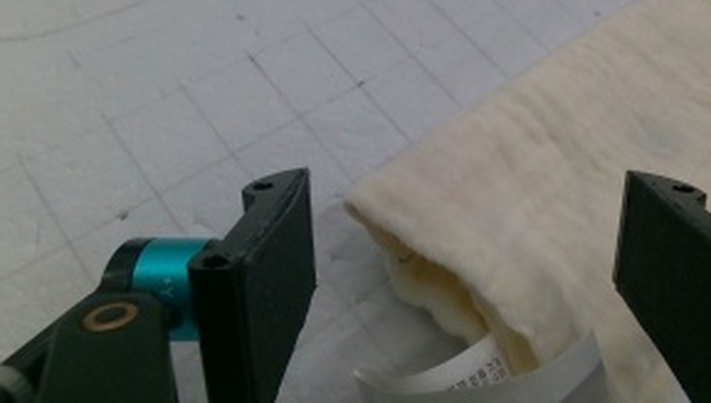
The spot at pixel column 413, row 322 has a depth from the camera of 0.12 meters.
The straight-line distance between the spot at pixel column 218, row 203 and the spot at pixel column 504, row 213 is 0.07 meters.
A string stretched from the spot at pixel column 499, row 139 to the spot at pixel column 561, row 238 would measure 0.03 meters.
The spot at pixel column 561, row 238 has a depth from the camera of 0.11 meters.
The camera sees the spot at pixel column 438, row 199 at a depth of 0.12 meters.
The direct distance between the spot at pixel column 413, row 322 and the spot at pixel column 438, row 199 works out to 0.03 meters.
The distance from the camera to the spot at pixel column 218, row 203 is 0.13 meters.
